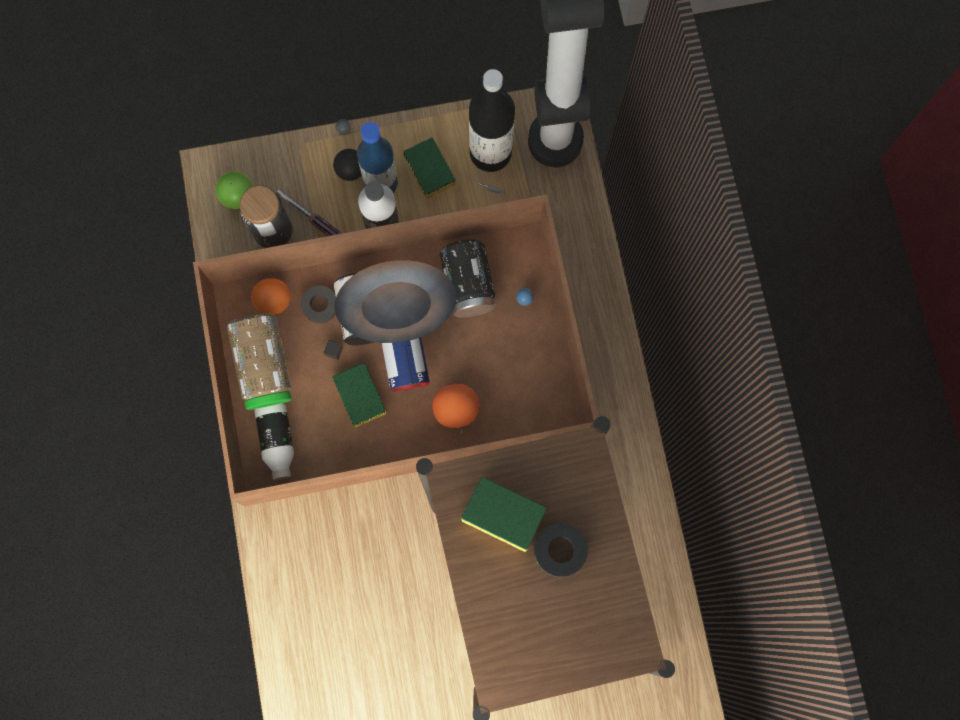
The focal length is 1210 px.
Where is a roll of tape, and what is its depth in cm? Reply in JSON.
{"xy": [577, 550], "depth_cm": 146.5}
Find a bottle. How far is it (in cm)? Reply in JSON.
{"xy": [491, 124], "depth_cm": 197.7}
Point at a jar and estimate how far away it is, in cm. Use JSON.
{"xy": [259, 360], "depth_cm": 194.8}
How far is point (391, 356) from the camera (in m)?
1.977
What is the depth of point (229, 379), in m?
2.085
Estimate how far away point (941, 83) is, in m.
3.057
